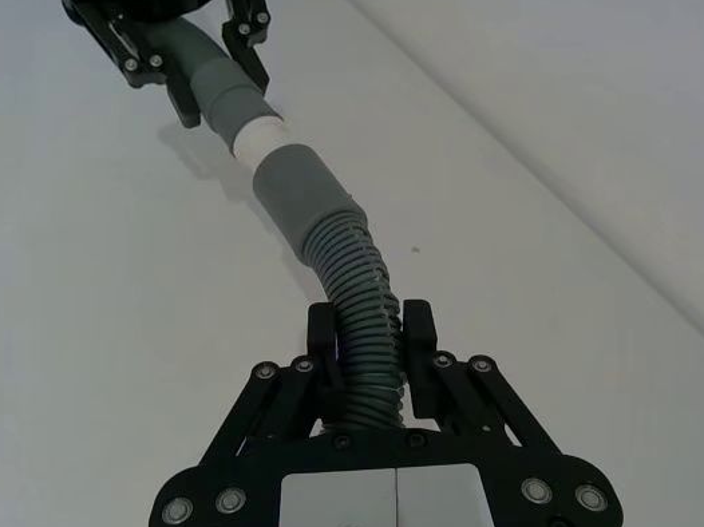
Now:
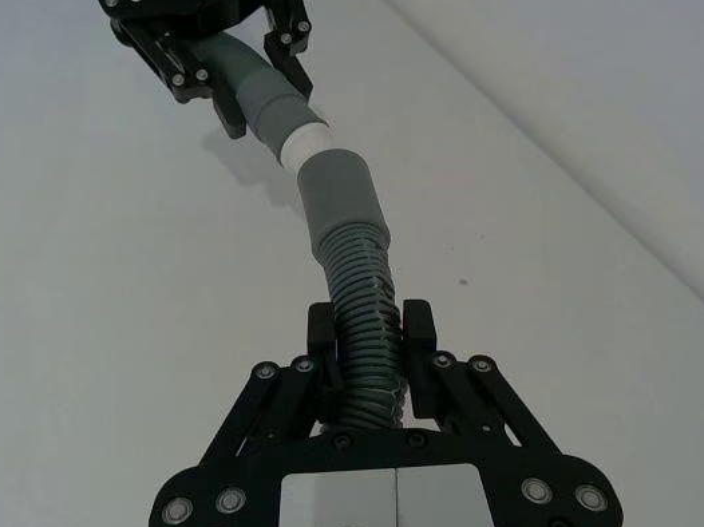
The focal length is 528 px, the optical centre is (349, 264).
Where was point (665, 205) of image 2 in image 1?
[599, 176]
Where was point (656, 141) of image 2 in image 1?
[590, 117]
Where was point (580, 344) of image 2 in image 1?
[523, 298]
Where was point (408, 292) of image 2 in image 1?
hidden
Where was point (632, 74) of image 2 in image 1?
[568, 55]
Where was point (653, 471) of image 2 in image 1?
[587, 406]
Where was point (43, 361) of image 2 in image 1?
[11, 316]
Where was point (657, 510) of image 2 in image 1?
[590, 438]
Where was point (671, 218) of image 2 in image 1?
[603, 189]
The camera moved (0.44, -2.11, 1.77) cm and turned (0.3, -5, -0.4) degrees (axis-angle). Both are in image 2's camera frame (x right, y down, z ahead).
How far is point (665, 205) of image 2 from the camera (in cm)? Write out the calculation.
In image 1: (599, 176)
Lens distortion: small
With the camera's turn undone = (599, 176) rotated by (-0.3, 5, 0.4) degrees = (658, 177)
Shift in y = 177 - 205 = -28 px
Pixels from centre = 177 - 264 = -87 px
Depth = (focal length · move down - pixels from centre · move ahead) / shift = (528 · (-2.11) - (-87) · 1.77) / (-28) = (-1114.08 - (-153.99)) / (-28) = -960.09 / (-28) = 34.3 cm
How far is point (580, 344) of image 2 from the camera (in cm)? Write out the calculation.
In image 1: (523, 298)
Lens distortion: small
With the camera's turn undone = (523, 298) rotated by (-0.3, 5, 0.4) degrees = (576, 303)
Shift in y = 303 - 344 = -41 px
Pixels from centre = 303 - 264 = 39 px
Depth = (focal length · move down - pixels from centre · move ahead) / shift = (528 · (-2.11) - 39 · 1.77) / (-41) = (-1114.08 - 69.03) / (-41) = -1183.11 / (-41) = 28.9 cm
